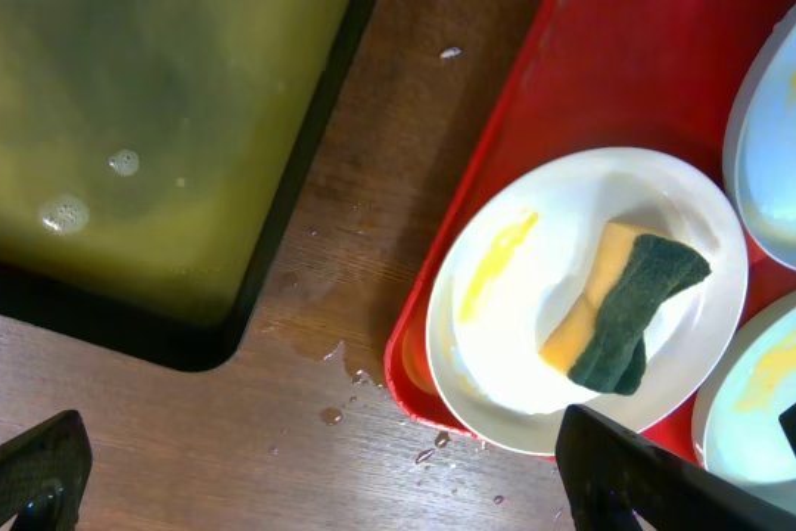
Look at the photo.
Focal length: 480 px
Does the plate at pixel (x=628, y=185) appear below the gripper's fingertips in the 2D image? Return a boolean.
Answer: false
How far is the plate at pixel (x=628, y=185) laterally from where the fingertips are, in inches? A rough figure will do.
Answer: right: 7 in
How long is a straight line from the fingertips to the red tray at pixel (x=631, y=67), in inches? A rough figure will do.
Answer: 10 in
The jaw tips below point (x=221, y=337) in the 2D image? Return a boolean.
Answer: true
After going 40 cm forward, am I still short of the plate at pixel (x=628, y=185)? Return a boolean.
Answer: false
